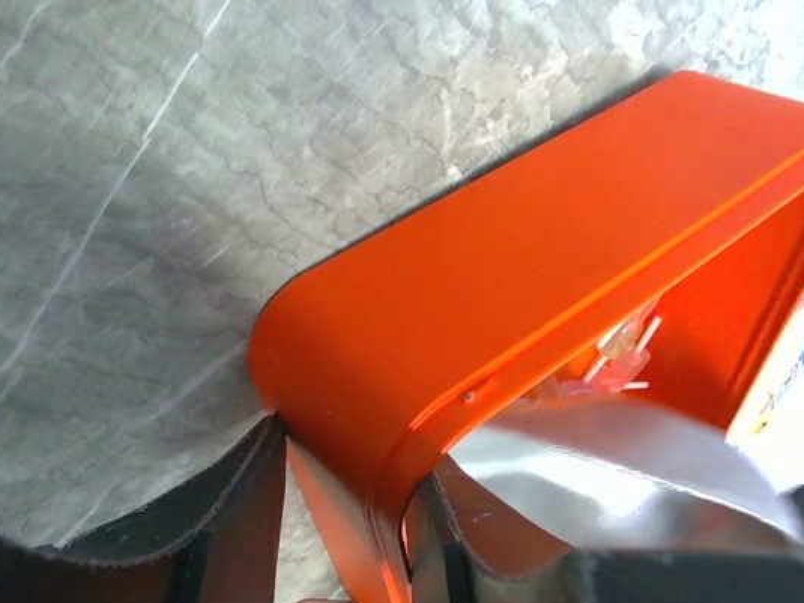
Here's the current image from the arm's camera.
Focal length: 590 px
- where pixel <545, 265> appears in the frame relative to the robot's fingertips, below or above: above
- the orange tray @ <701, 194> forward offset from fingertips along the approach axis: 2 inches
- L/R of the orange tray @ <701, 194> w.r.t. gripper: right
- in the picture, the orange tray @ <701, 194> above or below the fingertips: above
